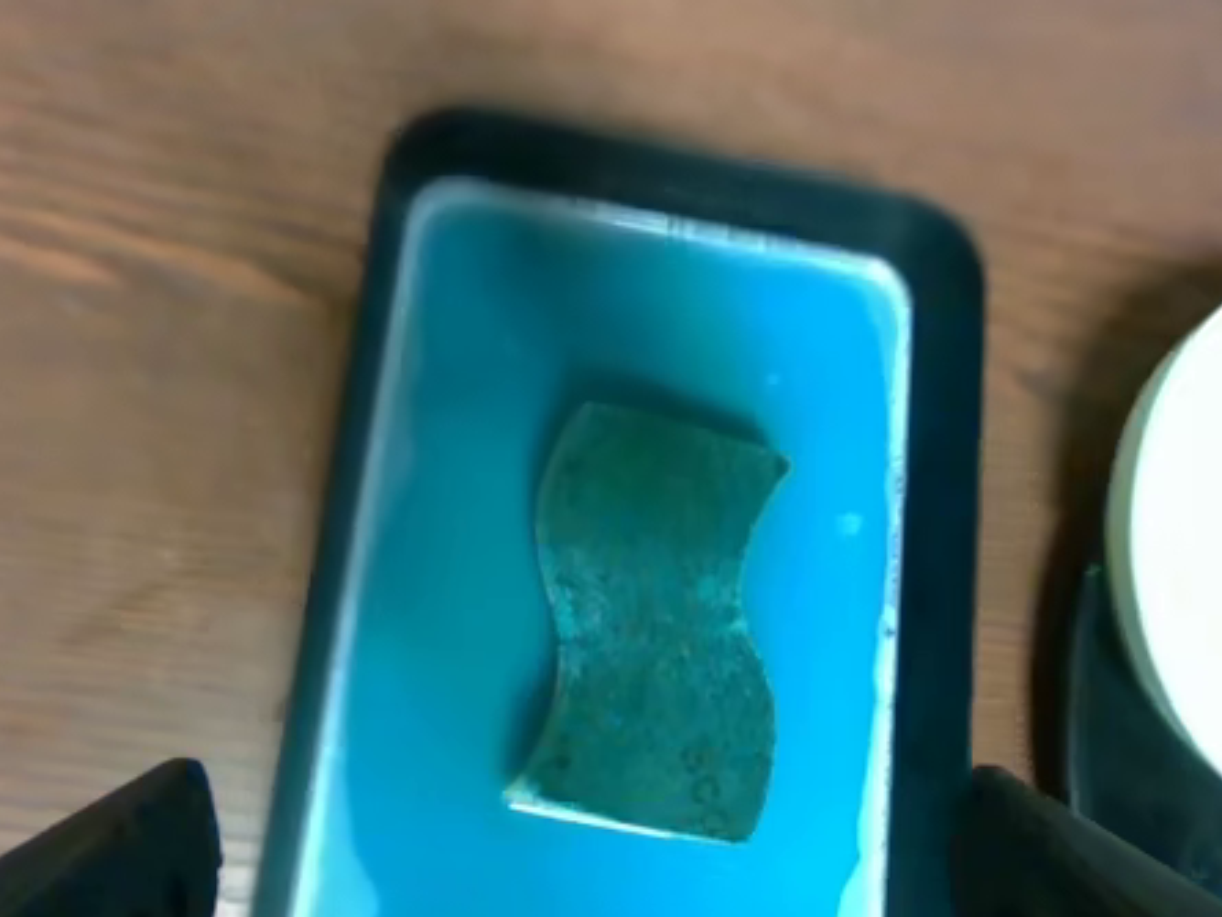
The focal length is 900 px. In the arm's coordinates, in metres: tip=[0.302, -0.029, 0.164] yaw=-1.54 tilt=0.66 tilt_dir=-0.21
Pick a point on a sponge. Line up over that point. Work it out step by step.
Sponge: at (652, 753)
Going straight down, the gripper lands at: (469, 716)
Gap right in the image ≈ 0.050 m
Gap up in the image ≈ -0.009 m
Image right, in the arm's axes = (cos(yaw), sin(yaw)) = (cos(-1.54), sin(-1.54)) = (0.031, -1.000)
Image up, in the arm's axes = (-sin(yaw), cos(yaw)) = (1.000, 0.031)
Move = gap right × image right + gap up × image up = 0.050 × (0.031, -1.000) + (-0.009) × (1.000, 0.031) = (-0.007, -0.050) m
Goal = tip + move = (0.302, -0.029) + (-0.007, -0.050) = (0.295, -0.079) m
Length of the move = √((-0.007)² + (-0.050)²) = 0.050 m
Lined up before moving (within 0.02 m)? 0.050 ≥ 0.02, so no
